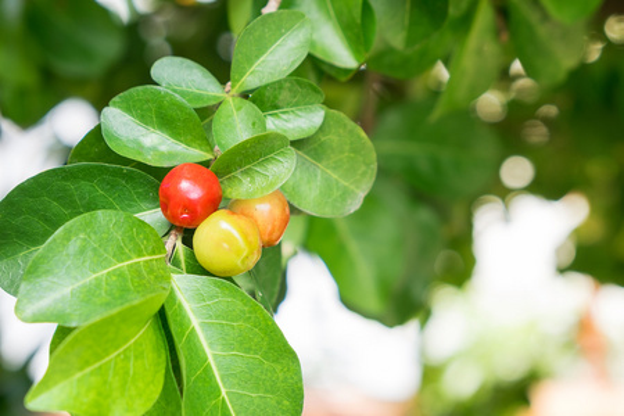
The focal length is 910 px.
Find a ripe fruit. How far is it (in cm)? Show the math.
Pixel: (228, 243)
Opposite edges: (193, 239), (261, 248)
Size in the image = √((261 - 193)² + (248 - 239)²) = 69 px
Physical size ≈ 2.0 cm
Distance from the camera = focal length × physical size / size in the image = 910 × 2.0 / 69 = 26.4 cm
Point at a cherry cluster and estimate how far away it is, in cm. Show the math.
Pixel: (223, 225)
Opposite edges: (161, 185), (271, 246)
Size in the image = √((271 - 161)² + (246 - 185)²) = 126 px
Physical size ≈ 3.7 cm
Distance from the camera = focal length × physical size / size in the image = 910 × 3.7 / 126 = 26.7 cm
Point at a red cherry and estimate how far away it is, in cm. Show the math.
Pixel: (189, 194)
Opposite edges: (171, 222), (207, 168)
Size in the image = √((207 - 171)² + (222 - 168)²) = 65 px
Physical size ≈ 1.9 cm
Distance from the camera = focal length × physical size / size in the image = 910 × 1.9 / 65 = 26.6 cm
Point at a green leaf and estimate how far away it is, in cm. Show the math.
Pixel: (93, 269)
Opposite edges: (17, 301), (161, 241)
Size in the image = √((161 - 17)² + (301 - 241)²) = 156 px
Physical size ≈ 4.3 cm
Distance from the camera = focal length × physical size / size in the image = 910 × 4.3 / 156 = 25.1 cm
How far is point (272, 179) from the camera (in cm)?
27.6
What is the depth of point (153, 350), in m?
0.259
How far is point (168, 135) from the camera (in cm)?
28.7
